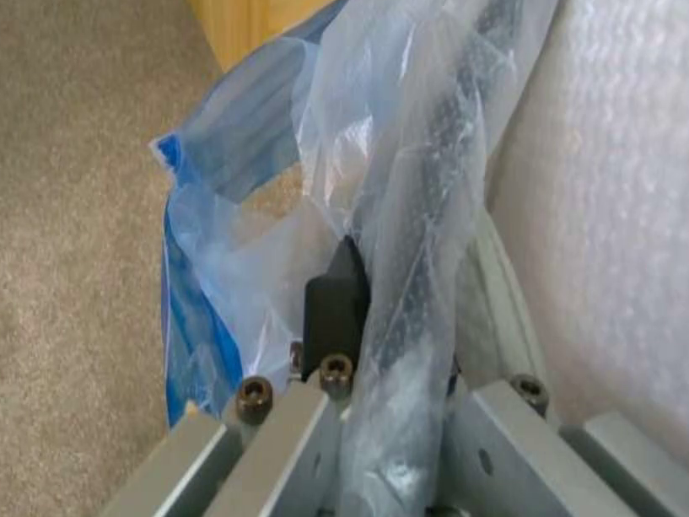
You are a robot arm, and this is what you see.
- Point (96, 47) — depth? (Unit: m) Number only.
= 0.54
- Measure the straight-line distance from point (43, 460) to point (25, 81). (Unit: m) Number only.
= 0.36
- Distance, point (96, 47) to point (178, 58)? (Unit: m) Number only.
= 0.11
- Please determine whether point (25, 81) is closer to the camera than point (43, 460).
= no
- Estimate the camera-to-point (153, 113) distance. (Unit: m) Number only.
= 0.52
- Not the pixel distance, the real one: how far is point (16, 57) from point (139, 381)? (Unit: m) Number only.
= 0.37
